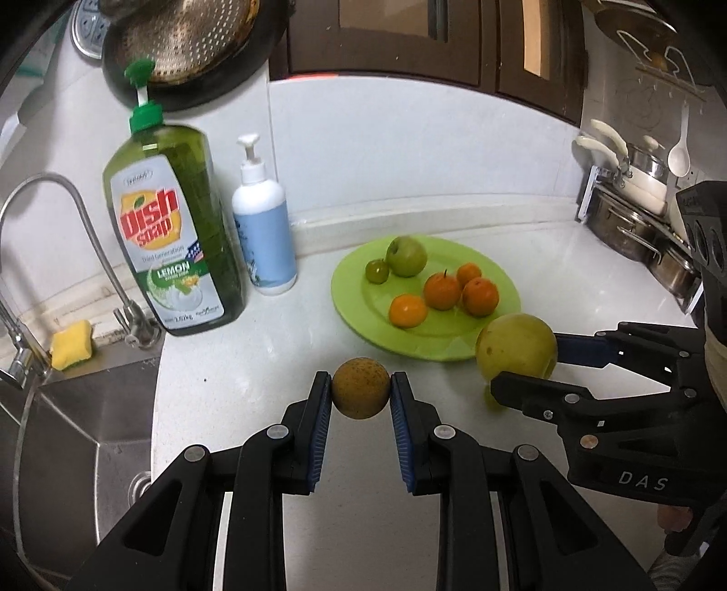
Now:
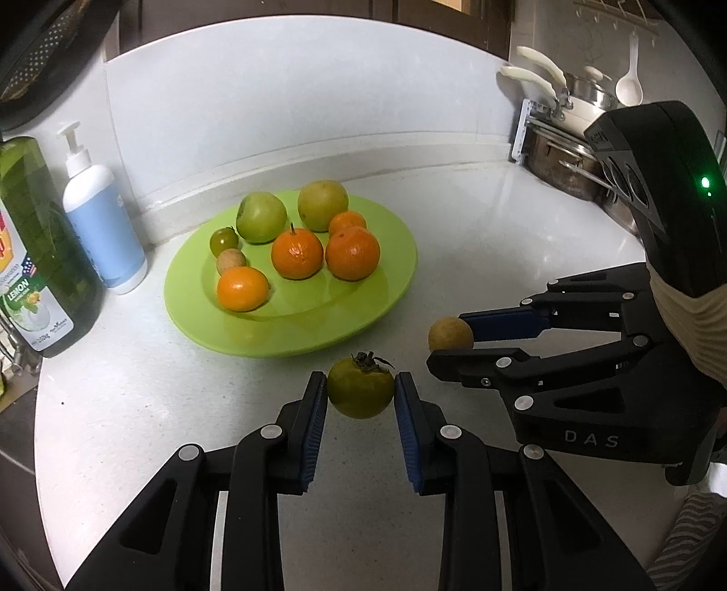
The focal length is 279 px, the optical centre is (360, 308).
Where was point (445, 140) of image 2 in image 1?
[529, 201]
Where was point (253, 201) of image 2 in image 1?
[407, 243]
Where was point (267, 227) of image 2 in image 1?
[416, 265]
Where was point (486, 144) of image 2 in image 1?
[559, 205]
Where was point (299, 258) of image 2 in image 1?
[446, 295]
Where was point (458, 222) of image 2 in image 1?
[540, 278]
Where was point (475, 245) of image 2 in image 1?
[552, 298]
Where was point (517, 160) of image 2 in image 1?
[582, 220]
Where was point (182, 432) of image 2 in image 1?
hidden
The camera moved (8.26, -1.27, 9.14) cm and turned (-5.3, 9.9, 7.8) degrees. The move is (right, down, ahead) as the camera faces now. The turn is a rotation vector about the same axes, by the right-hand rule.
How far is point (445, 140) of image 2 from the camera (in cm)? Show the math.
In image 1: (529, 201)
Lens distortion: too large to triangulate
Depth: about 41.8 cm
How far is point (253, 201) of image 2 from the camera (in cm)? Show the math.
In image 1: (407, 243)
Lens distortion: too large to triangulate
Depth: about 22.7 cm
